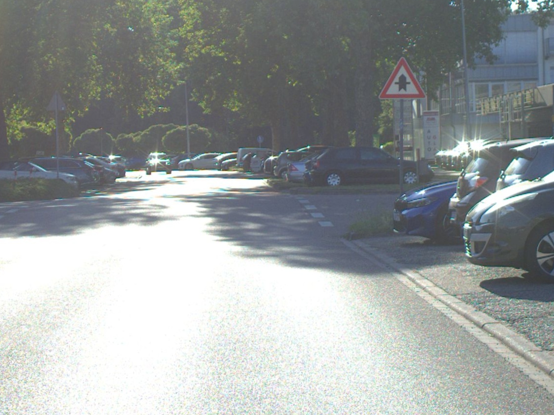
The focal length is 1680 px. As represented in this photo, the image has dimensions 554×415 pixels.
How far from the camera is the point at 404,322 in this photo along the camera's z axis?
15.3m

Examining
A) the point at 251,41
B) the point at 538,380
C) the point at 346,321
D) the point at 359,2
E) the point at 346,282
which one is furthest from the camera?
the point at 251,41

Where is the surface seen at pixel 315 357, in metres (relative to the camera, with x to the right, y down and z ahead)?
(0.29, 1.12, 12.67)

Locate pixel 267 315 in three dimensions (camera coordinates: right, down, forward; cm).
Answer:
(-9, 101, 1594)

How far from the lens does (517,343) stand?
1346cm

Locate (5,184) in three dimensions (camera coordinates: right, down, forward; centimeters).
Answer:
(-924, -78, 5707)

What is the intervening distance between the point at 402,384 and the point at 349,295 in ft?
22.4

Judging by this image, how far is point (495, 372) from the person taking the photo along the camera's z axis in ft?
39.2

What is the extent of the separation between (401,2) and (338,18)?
5354 millimetres

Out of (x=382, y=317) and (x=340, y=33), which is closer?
(x=382, y=317)

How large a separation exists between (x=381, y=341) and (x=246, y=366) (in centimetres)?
185

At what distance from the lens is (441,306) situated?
16865mm

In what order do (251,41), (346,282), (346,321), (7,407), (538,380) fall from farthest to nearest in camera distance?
(251,41) → (346,282) → (346,321) → (538,380) → (7,407)

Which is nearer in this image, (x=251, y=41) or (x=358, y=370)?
(x=358, y=370)

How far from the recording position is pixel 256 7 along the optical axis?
71.8 m

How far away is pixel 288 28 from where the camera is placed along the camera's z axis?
72.6 metres

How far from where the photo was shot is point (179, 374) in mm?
11666

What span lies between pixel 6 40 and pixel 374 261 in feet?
160

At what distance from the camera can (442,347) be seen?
43.8ft

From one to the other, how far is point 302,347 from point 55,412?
12.1 feet

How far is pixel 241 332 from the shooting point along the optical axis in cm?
1432

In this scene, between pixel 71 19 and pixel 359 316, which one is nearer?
pixel 359 316

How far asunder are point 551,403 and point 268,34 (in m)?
62.0
